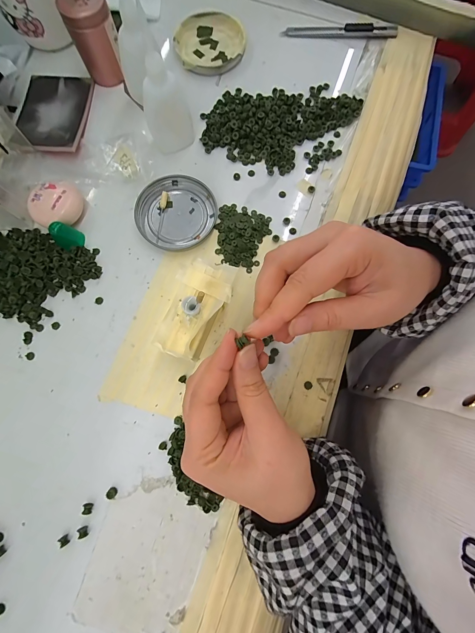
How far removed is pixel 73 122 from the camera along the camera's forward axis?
0.299 m

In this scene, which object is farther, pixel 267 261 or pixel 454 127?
pixel 454 127

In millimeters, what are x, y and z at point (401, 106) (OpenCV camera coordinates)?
(175, -225, 303)

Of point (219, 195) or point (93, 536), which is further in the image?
point (219, 195)

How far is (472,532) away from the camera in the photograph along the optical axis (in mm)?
145

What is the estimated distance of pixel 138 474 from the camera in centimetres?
24.1

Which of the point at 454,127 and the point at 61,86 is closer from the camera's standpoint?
the point at 61,86

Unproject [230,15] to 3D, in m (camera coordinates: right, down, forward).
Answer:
(-0.008, -0.347, 0.326)

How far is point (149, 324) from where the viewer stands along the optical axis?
0.871 feet

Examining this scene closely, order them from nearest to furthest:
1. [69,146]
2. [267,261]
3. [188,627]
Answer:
[267,261] < [188,627] < [69,146]

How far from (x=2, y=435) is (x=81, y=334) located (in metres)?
0.106

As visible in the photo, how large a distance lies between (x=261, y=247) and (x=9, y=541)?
0.331 metres

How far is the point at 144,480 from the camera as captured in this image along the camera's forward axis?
0.240m

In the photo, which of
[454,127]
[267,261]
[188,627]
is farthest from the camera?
[454,127]

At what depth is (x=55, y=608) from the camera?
222mm

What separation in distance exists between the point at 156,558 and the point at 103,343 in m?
0.185

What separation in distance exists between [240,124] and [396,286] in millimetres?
239

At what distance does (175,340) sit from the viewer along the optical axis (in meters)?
0.231

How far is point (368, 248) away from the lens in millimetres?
162

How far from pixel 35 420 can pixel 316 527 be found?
24.2 centimetres

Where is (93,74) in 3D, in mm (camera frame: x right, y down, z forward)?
(-159, -268, 313)

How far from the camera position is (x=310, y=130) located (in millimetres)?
303

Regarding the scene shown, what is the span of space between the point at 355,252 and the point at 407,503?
0.164 m
